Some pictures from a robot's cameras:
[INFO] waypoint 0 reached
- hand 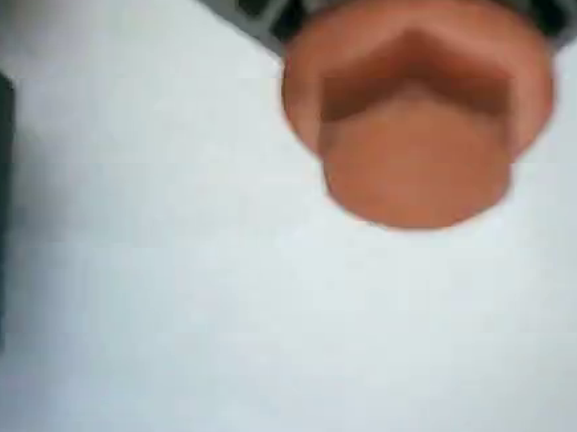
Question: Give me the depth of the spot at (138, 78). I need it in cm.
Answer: 14.6cm

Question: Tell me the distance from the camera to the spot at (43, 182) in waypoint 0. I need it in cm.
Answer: 15.9cm

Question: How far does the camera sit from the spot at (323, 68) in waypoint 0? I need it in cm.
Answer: 6.6cm

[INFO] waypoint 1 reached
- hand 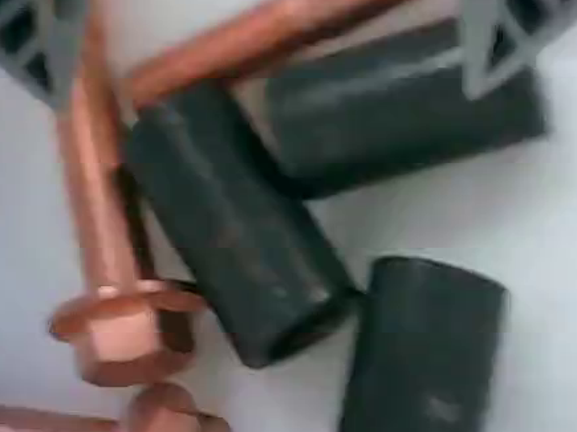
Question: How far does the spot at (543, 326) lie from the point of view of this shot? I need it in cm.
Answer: 20.6cm

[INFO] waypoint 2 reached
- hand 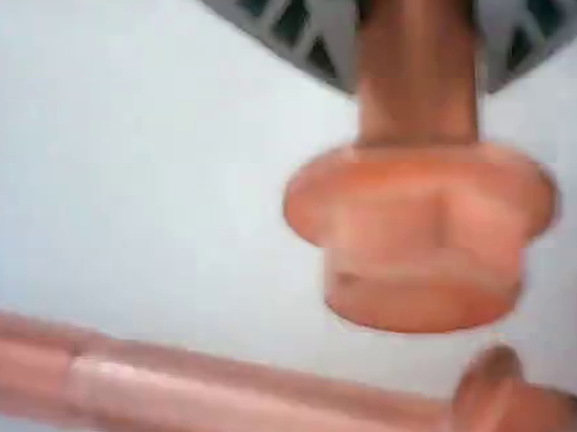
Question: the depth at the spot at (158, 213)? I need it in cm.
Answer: 13.0cm

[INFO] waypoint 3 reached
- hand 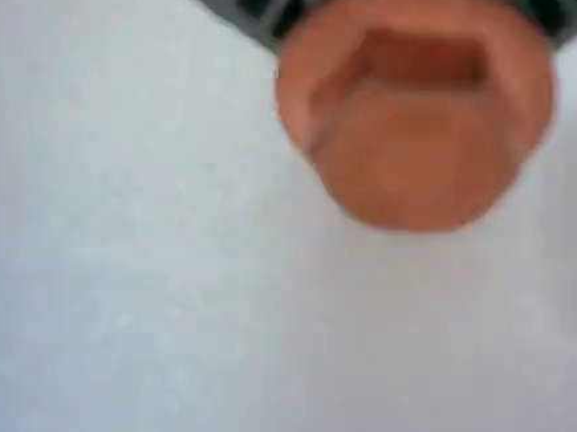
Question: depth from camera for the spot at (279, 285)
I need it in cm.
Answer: 14.7cm

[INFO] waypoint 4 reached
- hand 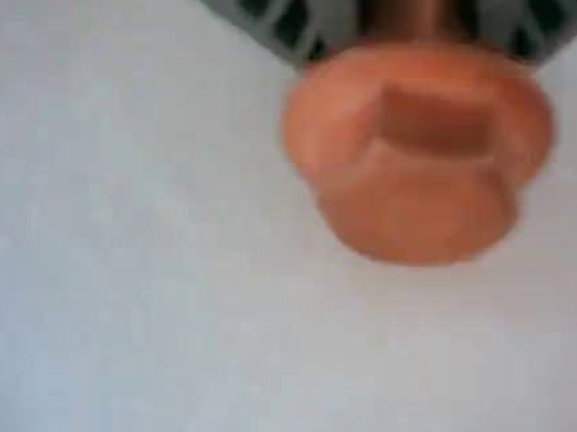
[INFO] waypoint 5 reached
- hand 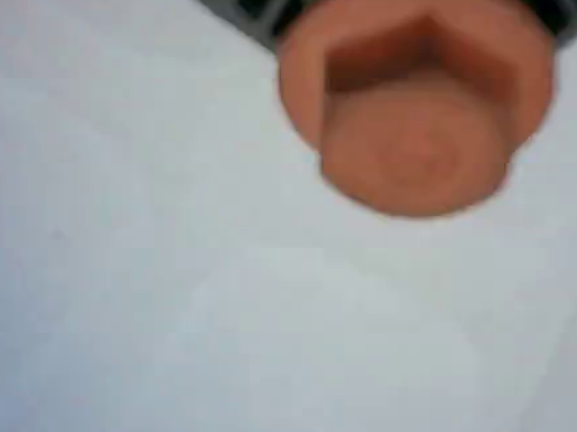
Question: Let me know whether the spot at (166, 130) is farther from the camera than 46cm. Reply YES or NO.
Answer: NO

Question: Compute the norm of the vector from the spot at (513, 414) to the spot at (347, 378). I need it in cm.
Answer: 8.0cm

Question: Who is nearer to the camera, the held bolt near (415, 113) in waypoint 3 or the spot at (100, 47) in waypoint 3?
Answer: The held bolt near (415, 113) in waypoint 3

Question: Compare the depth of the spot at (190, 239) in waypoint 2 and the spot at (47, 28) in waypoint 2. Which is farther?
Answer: The spot at (190, 239) in waypoint 2

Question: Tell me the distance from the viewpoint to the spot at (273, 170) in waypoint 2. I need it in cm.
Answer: 13.2cm

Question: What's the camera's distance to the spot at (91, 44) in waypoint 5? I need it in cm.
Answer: 20.6cm

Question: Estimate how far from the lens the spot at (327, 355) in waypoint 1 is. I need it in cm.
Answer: 19.3cm

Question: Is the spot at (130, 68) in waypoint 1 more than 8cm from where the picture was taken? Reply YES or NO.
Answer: YES

